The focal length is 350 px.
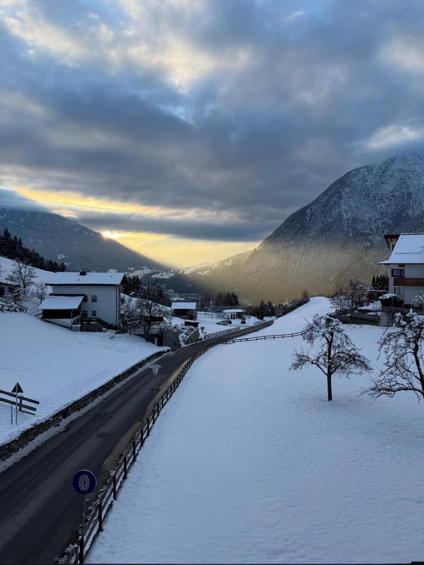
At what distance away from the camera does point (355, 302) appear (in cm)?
7175

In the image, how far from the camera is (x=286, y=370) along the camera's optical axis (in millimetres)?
41406

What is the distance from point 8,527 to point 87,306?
55576 mm

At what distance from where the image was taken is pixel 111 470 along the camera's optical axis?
17.6m

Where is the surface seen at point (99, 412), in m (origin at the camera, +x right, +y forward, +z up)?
(-8.92, 27.58, -10.38)

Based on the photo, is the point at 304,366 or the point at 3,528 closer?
the point at 3,528

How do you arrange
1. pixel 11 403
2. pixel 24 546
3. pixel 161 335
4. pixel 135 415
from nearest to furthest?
pixel 24 546, pixel 11 403, pixel 135 415, pixel 161 335

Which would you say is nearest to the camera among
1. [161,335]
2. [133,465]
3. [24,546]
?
[24,546]

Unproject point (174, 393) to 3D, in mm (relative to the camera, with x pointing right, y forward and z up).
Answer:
(-3641, 33875, -10854)

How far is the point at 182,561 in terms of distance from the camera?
11078 mm

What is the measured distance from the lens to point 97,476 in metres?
16.9

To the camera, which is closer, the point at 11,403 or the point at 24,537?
the point at 24,537

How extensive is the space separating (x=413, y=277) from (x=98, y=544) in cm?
5621

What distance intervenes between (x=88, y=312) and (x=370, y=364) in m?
49.3

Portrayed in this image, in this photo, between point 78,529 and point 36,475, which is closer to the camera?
point 78,529

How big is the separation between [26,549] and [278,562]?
27.5ft

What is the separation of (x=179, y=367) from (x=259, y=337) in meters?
24.6

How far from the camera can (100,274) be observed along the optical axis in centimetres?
6912

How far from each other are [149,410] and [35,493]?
1352cm

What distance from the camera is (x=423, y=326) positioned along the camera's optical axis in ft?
66.1

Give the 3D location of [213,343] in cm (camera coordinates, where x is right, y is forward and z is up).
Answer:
(40, 7062, -1248)

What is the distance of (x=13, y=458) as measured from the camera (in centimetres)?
1862

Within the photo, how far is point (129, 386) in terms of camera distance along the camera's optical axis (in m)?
36.6
